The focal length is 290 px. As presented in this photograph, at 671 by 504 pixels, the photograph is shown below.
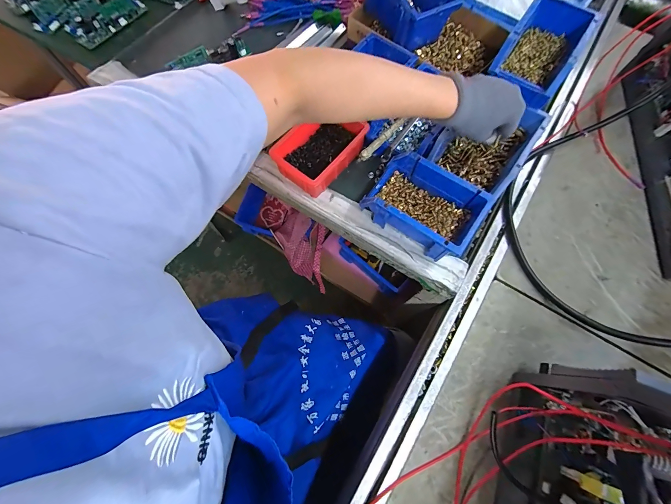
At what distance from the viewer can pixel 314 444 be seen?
1.647ft

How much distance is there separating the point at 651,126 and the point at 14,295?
0.90m

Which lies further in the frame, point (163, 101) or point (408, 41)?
point (408, 41)

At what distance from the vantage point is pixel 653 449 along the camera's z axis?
0.879 ft

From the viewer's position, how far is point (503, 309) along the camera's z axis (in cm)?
45.4

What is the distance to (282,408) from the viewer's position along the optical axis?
0.45 metres

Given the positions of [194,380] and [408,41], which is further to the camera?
[408,41]

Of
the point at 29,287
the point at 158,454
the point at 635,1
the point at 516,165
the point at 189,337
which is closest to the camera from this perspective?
the point at 29,287

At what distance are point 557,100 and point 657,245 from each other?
0.32 metres

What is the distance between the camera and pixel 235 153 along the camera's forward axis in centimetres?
21.4

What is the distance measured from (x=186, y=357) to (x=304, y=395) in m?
0.35

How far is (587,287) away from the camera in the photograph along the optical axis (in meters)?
0.47

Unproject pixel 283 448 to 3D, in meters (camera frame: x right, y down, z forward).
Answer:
(-0.078, 0.295, 0.440)

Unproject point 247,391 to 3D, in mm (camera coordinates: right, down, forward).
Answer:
(-124, 196, 411)

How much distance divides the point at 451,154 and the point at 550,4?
0.28 meters

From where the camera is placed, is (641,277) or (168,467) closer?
(168,467)

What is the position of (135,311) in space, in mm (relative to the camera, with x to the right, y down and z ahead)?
(-113, 33, 165)

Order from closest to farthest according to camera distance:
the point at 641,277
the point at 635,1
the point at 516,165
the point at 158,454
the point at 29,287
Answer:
1. the point at 29,287
2. the point at 158,454
3. the point at 516,165
4. the point at 641,277
5. the point at 635,1

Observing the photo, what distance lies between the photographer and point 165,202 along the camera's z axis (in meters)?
0.17

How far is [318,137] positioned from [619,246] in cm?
53.8

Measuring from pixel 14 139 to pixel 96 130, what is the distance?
30mm

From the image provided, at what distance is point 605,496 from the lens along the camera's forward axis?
32.5 cm

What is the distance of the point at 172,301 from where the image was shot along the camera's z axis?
200 millimetres
